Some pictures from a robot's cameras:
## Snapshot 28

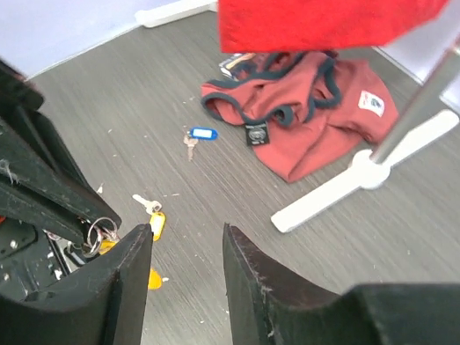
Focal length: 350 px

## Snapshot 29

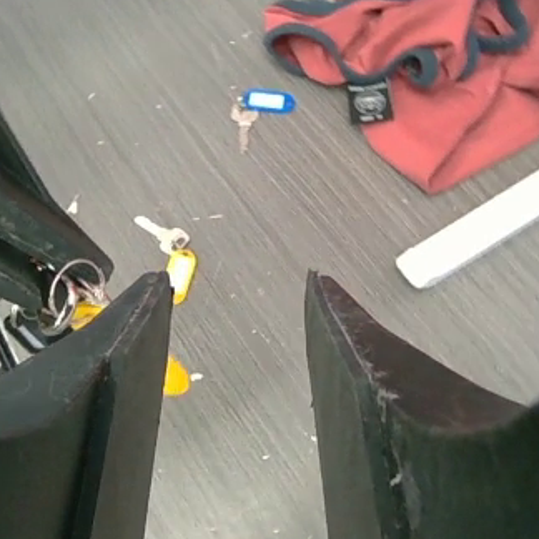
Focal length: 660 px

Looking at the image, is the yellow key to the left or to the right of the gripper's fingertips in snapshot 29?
left
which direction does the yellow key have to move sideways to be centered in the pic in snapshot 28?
right
